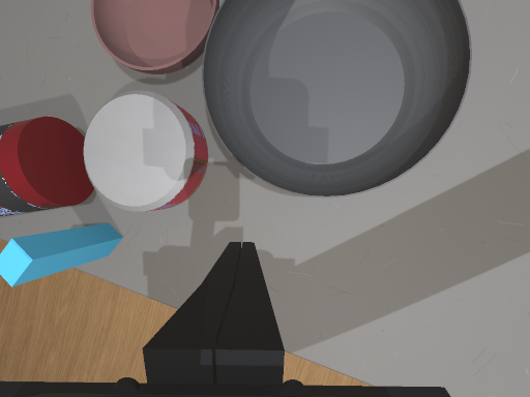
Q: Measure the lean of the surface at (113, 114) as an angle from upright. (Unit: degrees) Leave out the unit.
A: 90
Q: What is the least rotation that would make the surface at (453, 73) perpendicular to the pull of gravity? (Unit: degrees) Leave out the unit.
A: 72
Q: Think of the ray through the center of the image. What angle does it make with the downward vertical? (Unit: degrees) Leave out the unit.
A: 9
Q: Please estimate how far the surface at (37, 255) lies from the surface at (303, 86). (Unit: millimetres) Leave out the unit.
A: 199
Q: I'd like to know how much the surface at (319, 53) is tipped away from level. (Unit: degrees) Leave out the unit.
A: 0
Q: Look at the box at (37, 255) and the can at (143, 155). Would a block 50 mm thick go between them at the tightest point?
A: No
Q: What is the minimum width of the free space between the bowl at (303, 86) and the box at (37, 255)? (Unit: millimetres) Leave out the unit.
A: 121
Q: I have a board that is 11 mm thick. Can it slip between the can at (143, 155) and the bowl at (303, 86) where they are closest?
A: Yes
